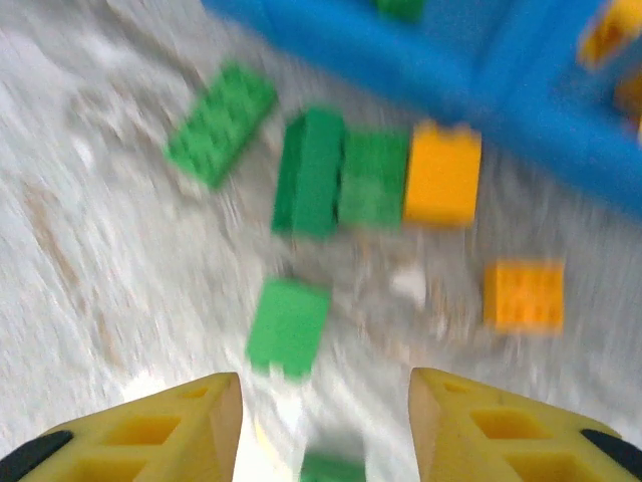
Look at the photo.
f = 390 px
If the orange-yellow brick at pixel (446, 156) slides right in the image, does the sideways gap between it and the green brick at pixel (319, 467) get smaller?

no

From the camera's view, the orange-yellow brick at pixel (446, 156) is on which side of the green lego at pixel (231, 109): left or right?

right

